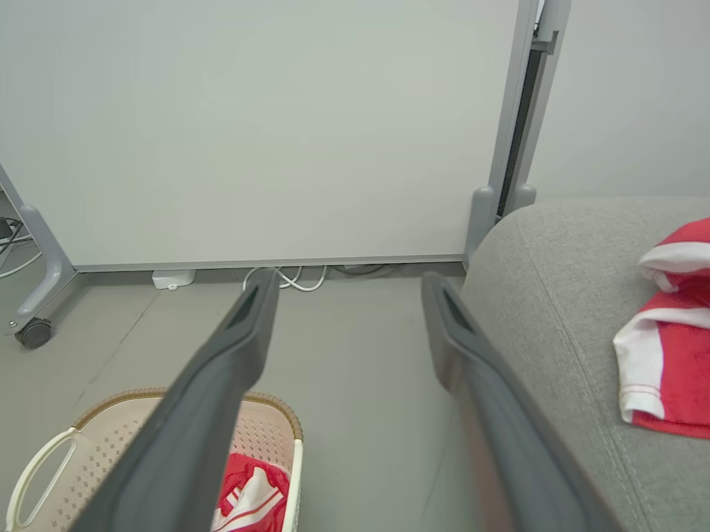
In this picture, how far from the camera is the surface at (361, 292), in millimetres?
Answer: 833 mm
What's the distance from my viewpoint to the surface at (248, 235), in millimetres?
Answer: 772 mm
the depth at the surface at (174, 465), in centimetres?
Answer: 5.7 cm
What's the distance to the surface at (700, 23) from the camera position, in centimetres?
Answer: 50.6 cm
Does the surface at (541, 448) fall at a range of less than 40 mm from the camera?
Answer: No
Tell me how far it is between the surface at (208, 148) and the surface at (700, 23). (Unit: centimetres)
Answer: 82.1 cm
